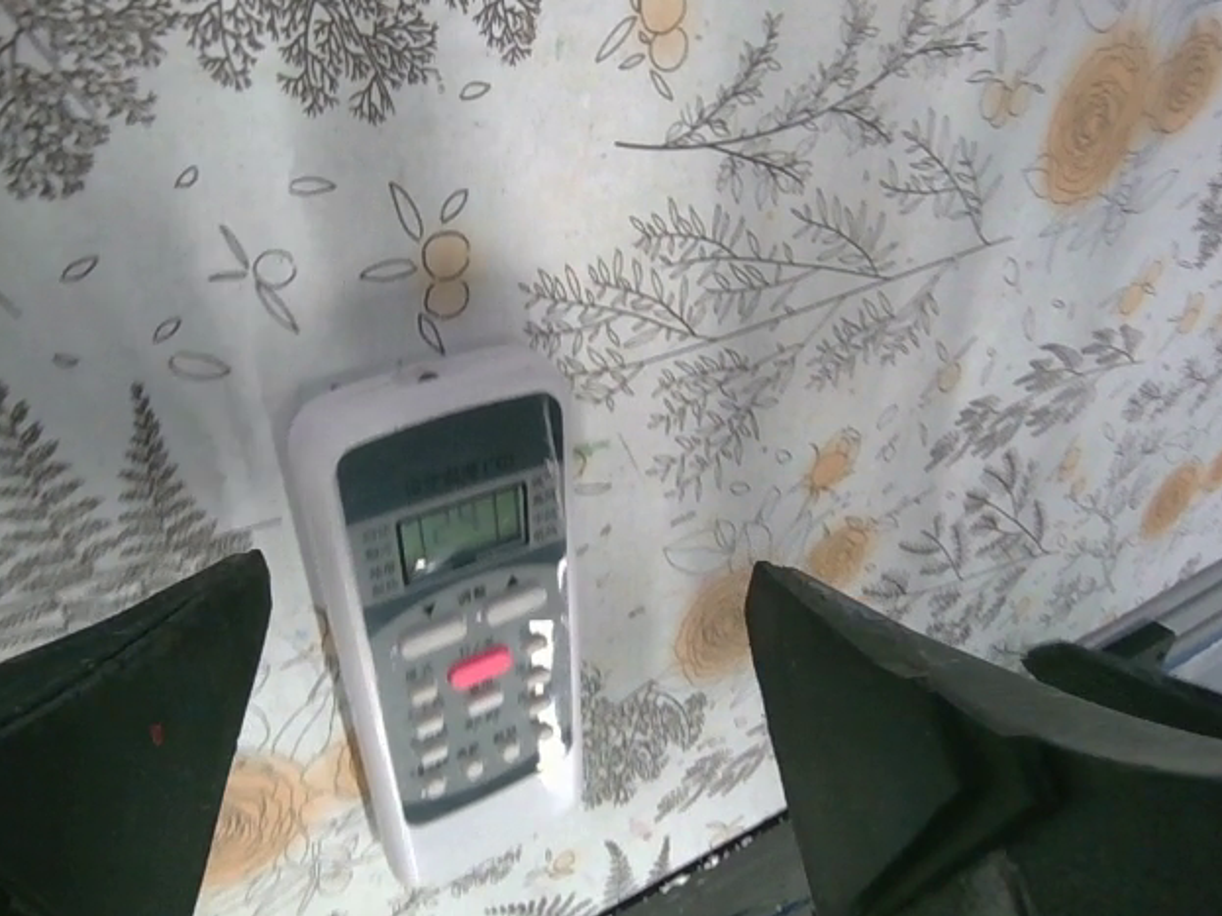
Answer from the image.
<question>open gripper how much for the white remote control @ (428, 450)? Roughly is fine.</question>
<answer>About 5 centimetres.</answer>
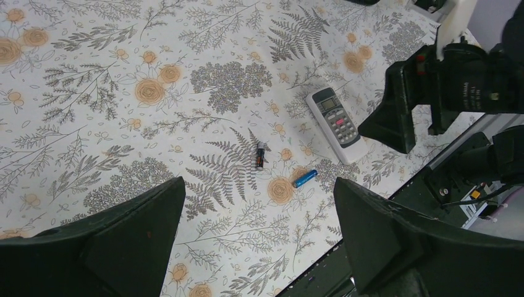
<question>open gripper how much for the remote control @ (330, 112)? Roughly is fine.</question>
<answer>About 5 centimetres.</answer>
